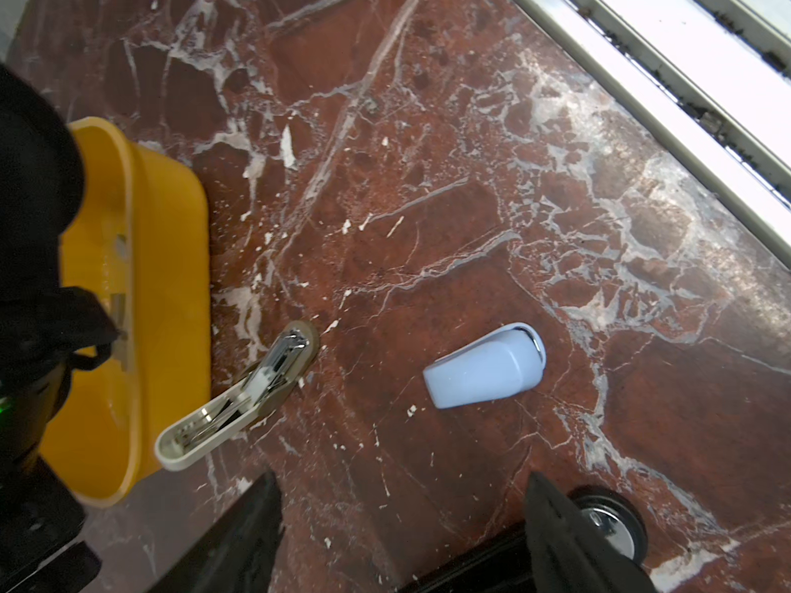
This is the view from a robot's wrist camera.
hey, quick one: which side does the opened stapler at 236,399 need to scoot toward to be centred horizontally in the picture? Right.
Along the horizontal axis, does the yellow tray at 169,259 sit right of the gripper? No.
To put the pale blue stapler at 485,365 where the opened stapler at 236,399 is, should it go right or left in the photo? Left.
